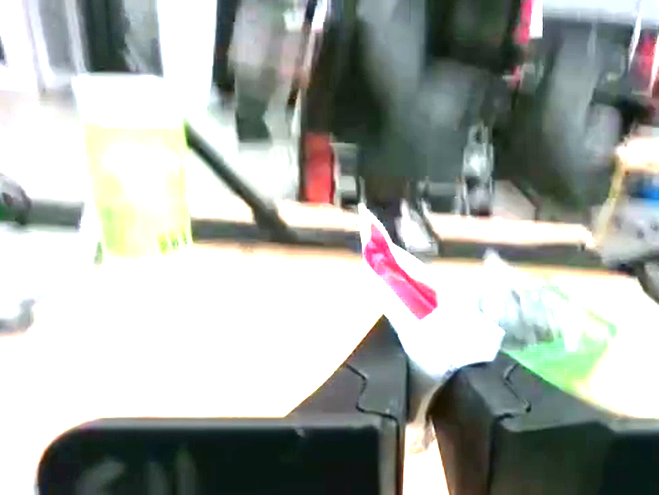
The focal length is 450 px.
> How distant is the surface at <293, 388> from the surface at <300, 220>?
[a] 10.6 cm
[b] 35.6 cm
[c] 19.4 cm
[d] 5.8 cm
b
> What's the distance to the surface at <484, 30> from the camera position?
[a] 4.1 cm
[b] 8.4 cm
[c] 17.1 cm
c
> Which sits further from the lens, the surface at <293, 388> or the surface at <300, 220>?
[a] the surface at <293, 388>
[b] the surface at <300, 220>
b
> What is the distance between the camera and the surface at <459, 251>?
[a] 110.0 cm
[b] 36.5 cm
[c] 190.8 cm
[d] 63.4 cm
d
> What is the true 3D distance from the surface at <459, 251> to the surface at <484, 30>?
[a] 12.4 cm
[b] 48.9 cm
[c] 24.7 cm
b
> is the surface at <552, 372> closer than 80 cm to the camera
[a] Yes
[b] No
a
